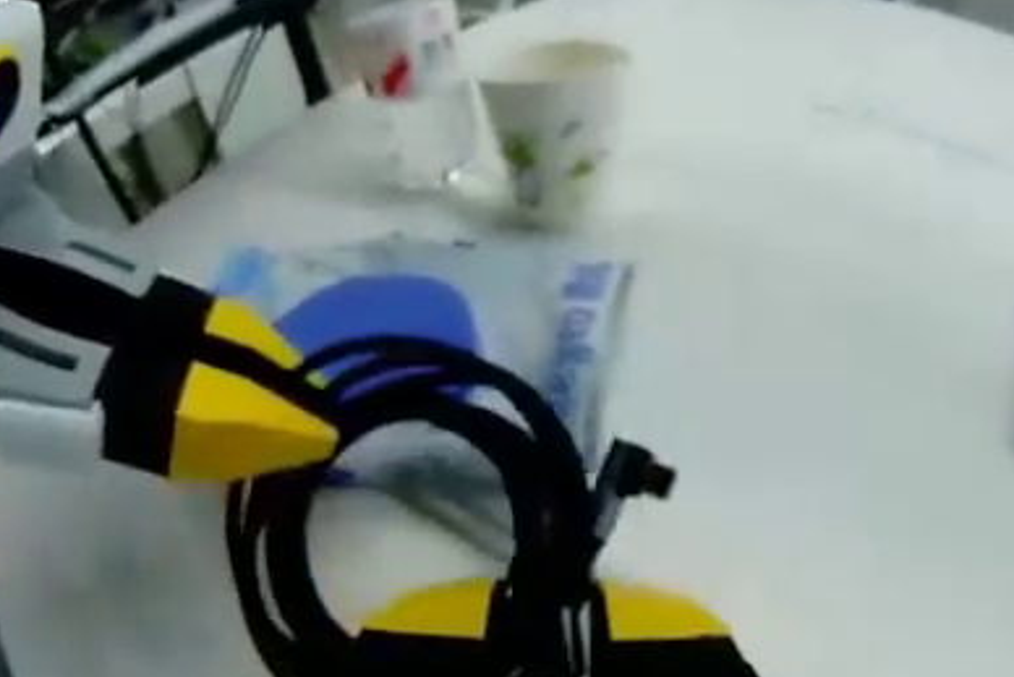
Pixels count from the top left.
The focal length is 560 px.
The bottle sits 24.5 centimeters from the camera.
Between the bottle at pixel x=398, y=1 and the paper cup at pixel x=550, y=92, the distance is 11.0 centimeters.
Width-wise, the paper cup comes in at 5.6 centimeters.
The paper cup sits 21.7 centimeters from the camera.
